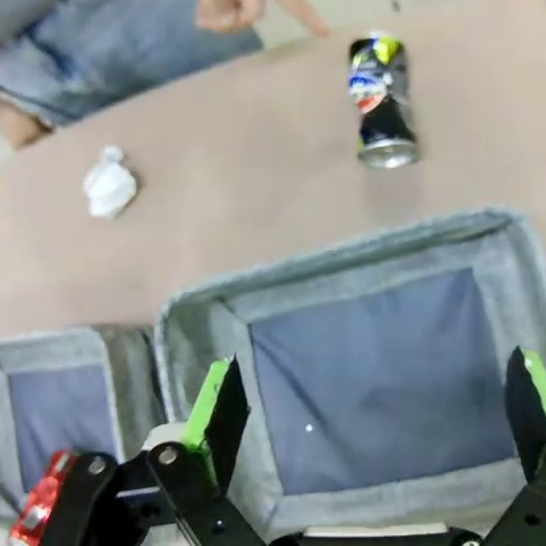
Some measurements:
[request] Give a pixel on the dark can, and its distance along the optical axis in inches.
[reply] (381, 97), 15 in
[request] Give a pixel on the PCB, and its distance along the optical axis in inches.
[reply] I can't find the PCB in this picture.
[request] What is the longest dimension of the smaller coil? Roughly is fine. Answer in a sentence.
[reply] This photo doesn't show any smaller coil.
